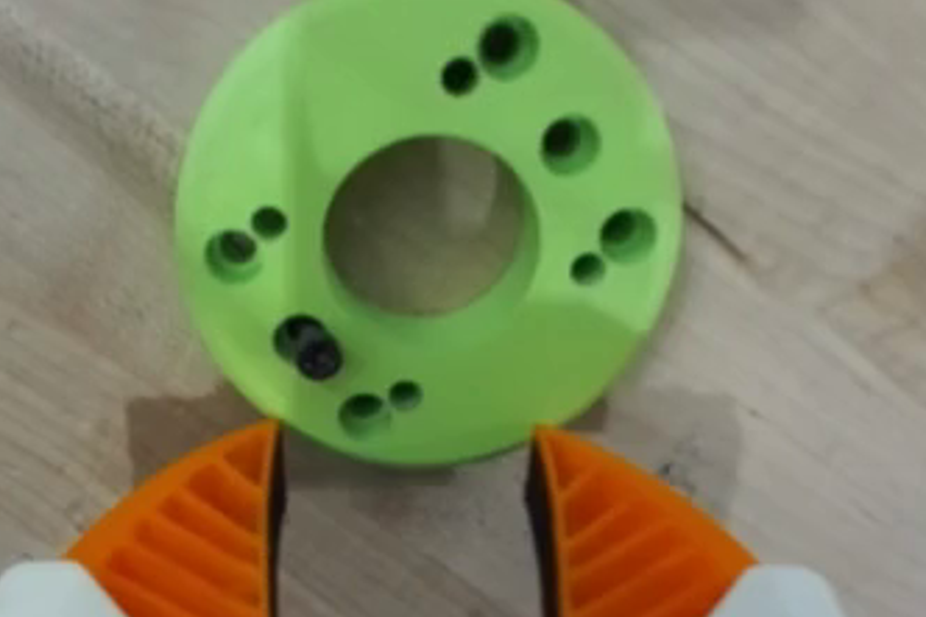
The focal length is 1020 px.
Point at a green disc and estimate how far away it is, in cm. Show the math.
Pixel: (419, 51)
Edge pixels: (177, 214), (679, 214)
Apparent size = 679 - 177 = 502 px
Real size: about 8.9 cm
Depth = focal length * real size / apparent size = 1020 * 8.9 / 502 = 18.1 cm
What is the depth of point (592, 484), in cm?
17.7
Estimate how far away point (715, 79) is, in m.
0.191
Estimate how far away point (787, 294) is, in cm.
20.9
